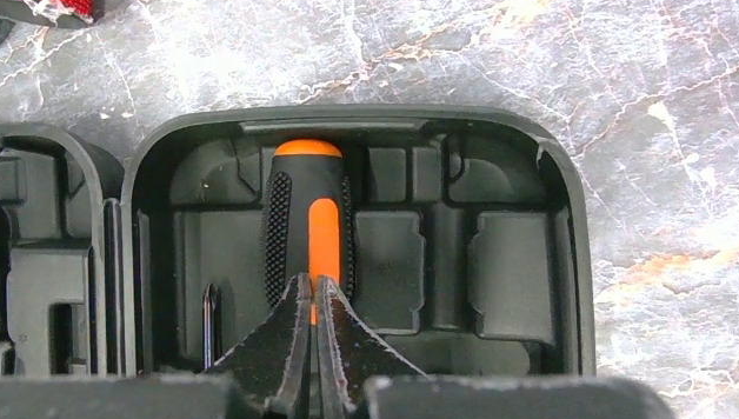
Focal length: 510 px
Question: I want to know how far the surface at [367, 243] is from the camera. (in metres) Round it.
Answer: 0.17 m

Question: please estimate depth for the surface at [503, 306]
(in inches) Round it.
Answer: 6 in

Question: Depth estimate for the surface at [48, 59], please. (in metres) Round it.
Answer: 0.20 m

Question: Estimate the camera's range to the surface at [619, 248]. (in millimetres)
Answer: 172 mm

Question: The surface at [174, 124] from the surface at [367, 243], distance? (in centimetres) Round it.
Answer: 7 cm

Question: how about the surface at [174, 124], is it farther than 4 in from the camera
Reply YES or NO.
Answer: YES

